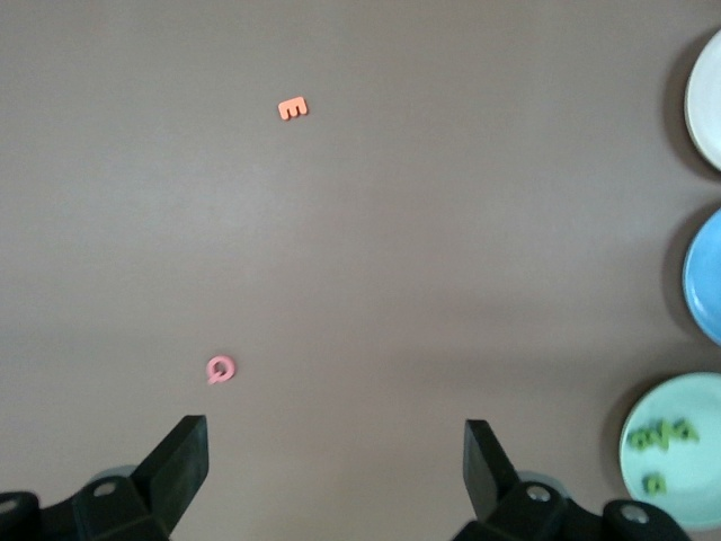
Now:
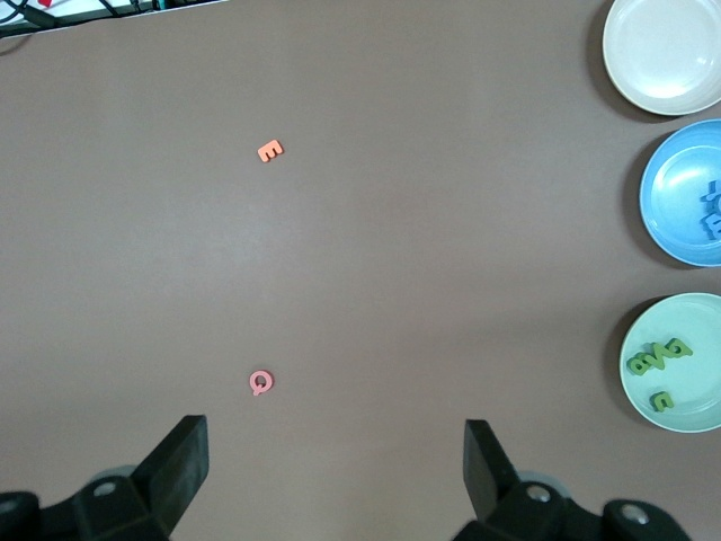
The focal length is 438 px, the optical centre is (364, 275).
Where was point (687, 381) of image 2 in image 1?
[687, 468]
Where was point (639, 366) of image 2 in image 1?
[640, 441]
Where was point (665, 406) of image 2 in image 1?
[657, 491]
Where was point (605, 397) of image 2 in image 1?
[596, 466]
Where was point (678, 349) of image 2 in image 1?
[686, 432]
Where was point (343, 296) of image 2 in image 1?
[337, 293]
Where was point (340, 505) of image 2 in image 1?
[279, 526]
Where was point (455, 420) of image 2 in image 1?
[429, 458]
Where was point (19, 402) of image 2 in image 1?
out of view
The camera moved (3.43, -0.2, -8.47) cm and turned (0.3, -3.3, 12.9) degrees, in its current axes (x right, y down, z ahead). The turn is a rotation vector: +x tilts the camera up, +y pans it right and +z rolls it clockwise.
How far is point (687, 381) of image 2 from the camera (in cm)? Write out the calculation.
Same point in image 1: (687, 468)
Lens distortion: small
Corrected for the turn = (687, 468) rotated by (-0.3, 3.3, -12.9) degrees = (766, 396)
Shift in x = 766 − 687 = 79 px
Pixels from centre = 766 − 364 = 402 px
Depth = (focal length × move right − pixels from centre × move ahead) / shift = (438 × 3.43 − 402 × (-8.47)) / 79 = (1502.34 − (-3404.94)) / 79 = 4907.28 / 79 = 62.1 cm
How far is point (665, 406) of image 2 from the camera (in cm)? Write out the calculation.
Same point in image 1: (657, 491)
Lens distortion: small
Corrected for the turn = (657, 491) rotated by (-0.3, 3.3, -12.9) degrees = (740, 426)
Shift in x = 740 − 665 = 75 px
Pixels from centre = 740 − 364 = 376 px
Depth = (focal length × move right − pixels from centre × move ahead) / shift = (438 × 3.43 − 376 × (-8.47)) / 75 = (1502.34 − (-3184.72)) / 75 = 4687.06 / 75 = 62.5 cm
